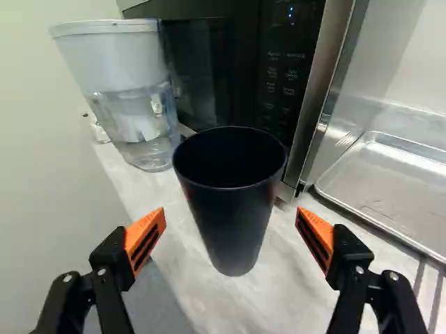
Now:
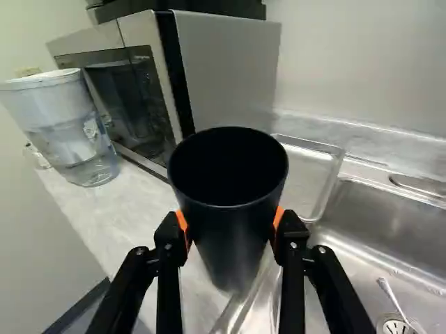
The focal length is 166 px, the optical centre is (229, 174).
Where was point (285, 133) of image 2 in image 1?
[391, 131]
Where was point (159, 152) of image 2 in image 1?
hidden
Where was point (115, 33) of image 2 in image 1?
out of view
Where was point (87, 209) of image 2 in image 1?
[147, 199]
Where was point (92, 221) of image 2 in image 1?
hidden
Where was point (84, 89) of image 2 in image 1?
[161, 47]
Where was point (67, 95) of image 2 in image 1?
[142, 51]
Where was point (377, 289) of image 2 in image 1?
out of view
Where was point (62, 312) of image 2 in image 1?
hidden
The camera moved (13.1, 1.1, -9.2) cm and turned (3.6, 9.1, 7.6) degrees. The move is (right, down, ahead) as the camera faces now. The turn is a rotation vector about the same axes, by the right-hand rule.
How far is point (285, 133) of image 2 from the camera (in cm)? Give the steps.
In image 1: (391, 131)
Lens distortion: small
Without the rotation = (391, 131) rotated by (-3.6, -9.1, -7.6) degrees = (339, 130)
Parallax in x = 339 − 285 = 54 px
Pixels from centre = 339 − 229 = 110 px
Depth = (focal length × move right − pixels from centre × move ahead) / parallax = (166 × 13.1 − 110 × (-9.2)) / 54 = (2174.6 − (-1012)) / 54 = 3186.6 / 54 = 59.0 cm
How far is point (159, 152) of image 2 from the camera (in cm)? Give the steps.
In image 1: hidden, so can't triangulate
Depth ≈ 35.5 cm
